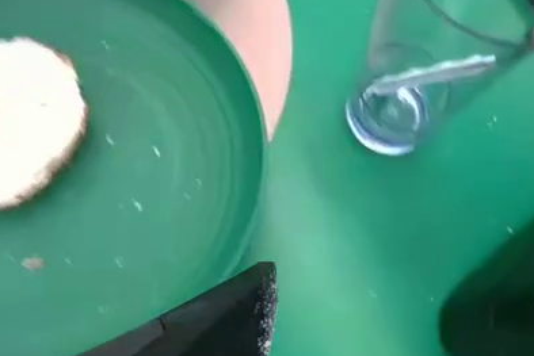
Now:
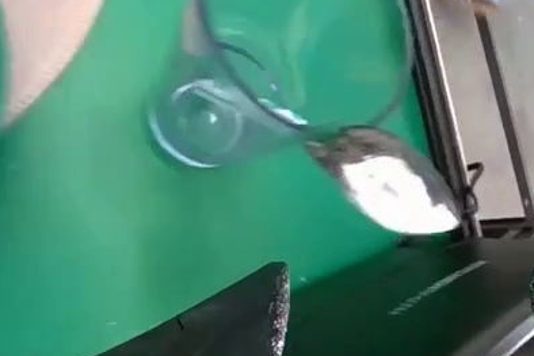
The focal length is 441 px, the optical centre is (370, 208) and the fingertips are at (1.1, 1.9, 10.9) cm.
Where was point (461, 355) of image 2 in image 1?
out of view
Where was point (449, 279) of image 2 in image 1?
out of view
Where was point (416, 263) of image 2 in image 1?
out of view
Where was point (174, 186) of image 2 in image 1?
[381, 172]
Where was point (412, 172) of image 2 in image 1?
out of view
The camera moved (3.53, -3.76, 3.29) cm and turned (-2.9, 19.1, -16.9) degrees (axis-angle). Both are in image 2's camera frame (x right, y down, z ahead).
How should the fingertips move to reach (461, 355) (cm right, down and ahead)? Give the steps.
Match in image 1: out of view, so can't triangulate
Depth by eye ≈ 17.4 cm
Right of the camera = (x − centre x) × depth / focal length = (461 − 370) × 17.4 / 441 = 3.6 cm
Down from the camera = (y − centre y) × depth / focal length = (355 − 208) × 17.4 / 441 = 5.8 cm
From the fingertips = (right, down, depth) − fingertips = (3.6, 5.8, 17.4) − (1.1, 1.9, 10.9) = (2.5, 3.9, 6.5) cm
Between the fingers? no
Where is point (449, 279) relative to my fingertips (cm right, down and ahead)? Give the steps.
Match in image 1: out of view, so can't triangulate
Depth by eye ≈ 23.8 cm
Right of the camera = (x − centre x) × depth / focal length = (449 − 370) × 23.8 / 441 = 4.3 cm
Down from the camera = (y − centre y) × depth / focal length = (279 − 208) × 23.8 / 441 = 3.8 cm
From the fingertips = (right, down, depth) − fingertips = (4.3, 3.8, 23.8) − (1.1, 1.9, 10.9) = (3.2, 1.9, 12.9) cm
Between the fingers? no
